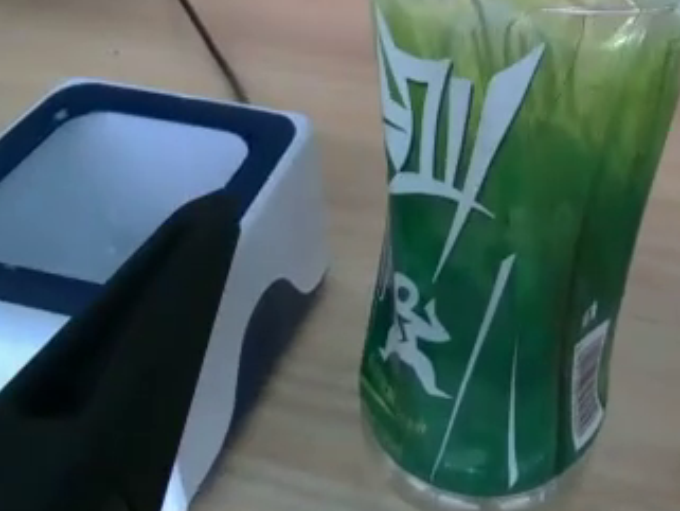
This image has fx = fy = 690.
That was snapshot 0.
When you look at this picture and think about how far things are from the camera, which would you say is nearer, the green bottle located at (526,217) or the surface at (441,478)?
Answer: green bottle located at (526,217)
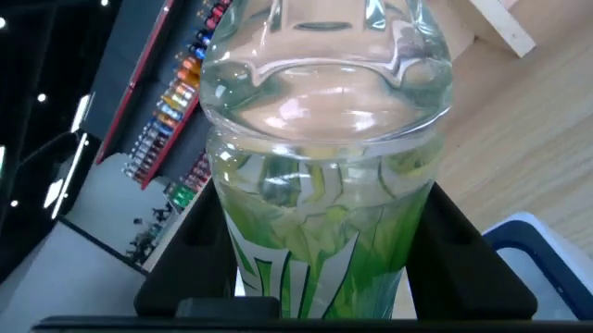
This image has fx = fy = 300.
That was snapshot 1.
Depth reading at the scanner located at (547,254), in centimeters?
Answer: 16.3
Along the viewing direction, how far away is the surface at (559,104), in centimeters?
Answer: 28.3
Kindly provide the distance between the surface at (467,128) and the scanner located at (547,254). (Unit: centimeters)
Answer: 23.2
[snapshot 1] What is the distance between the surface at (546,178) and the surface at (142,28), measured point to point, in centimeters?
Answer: 194.4
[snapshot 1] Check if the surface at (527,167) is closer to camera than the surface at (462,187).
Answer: Yes
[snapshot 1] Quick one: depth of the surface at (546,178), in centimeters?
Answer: 25.8
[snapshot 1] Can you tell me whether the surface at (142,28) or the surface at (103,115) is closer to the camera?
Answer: surface at (142,28)
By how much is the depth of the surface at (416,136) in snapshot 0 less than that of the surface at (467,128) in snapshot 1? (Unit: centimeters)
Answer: 23.2
